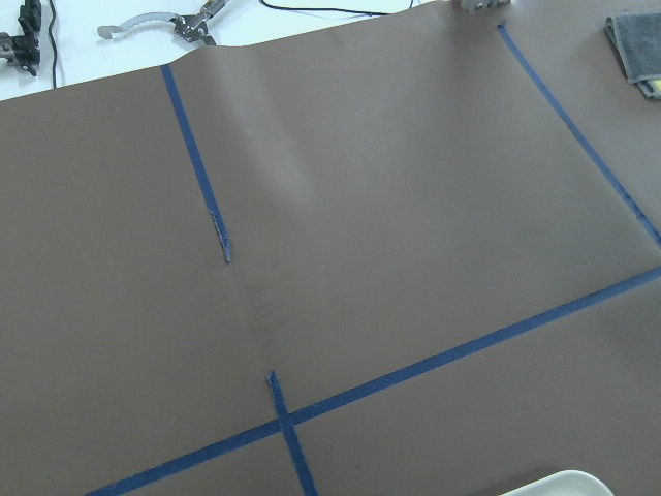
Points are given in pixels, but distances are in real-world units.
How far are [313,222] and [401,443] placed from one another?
20.7cm

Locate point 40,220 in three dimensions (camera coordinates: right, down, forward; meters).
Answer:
(-0.264, -0.028, 0.436)

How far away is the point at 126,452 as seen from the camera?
35.9 centimetres

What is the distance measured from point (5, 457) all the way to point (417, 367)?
0.321 m

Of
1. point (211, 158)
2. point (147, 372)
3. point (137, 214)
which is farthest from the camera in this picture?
point (211, 158)

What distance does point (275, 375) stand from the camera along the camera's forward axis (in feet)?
1.281

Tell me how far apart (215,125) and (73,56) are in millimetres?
301

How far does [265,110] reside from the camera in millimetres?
508

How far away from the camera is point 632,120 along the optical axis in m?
0.536

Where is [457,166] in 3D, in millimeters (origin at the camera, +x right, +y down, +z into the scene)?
(129, -86, 492)

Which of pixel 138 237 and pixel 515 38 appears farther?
pixel 515 38

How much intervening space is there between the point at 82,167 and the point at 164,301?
0.165m

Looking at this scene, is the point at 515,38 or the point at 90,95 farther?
the point at 515,38

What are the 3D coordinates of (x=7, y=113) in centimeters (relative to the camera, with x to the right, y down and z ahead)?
(-32.7, -14.0, 48.4)

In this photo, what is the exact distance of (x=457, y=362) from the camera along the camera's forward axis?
406 millimetres

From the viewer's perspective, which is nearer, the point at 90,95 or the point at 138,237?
the point at 138,237

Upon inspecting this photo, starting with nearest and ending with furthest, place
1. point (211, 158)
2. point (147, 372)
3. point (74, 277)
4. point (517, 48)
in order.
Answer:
point (147, 372)
point (74, 277)
point (211, 158)
point (517, 48)

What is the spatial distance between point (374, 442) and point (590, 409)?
0.182 meters

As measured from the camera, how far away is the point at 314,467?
1.192ft

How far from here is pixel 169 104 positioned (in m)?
0.503

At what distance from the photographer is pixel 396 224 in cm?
45.9

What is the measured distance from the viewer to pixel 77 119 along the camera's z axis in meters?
0.487

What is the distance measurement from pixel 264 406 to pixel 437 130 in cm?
32.8
